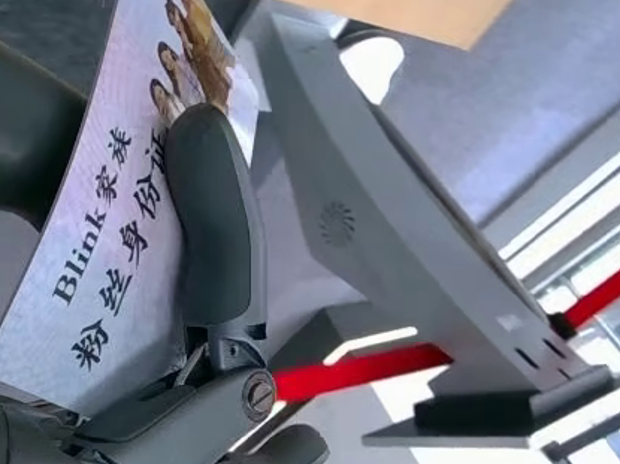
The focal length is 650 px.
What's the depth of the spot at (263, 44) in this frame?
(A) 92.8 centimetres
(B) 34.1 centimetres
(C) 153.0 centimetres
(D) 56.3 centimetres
(C) 153.0 centimetres
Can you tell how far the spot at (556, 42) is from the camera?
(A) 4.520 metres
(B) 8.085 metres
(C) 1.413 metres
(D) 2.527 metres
(D) 2.527 metres
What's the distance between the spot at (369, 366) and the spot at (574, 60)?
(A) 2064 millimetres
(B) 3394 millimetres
(A) 2064 millimetres
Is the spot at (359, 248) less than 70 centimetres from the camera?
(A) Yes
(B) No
(B) No
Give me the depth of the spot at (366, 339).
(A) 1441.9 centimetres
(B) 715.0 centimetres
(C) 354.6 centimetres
(C) 354.6 centimetres
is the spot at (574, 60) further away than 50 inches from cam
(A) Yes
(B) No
(A) Yes
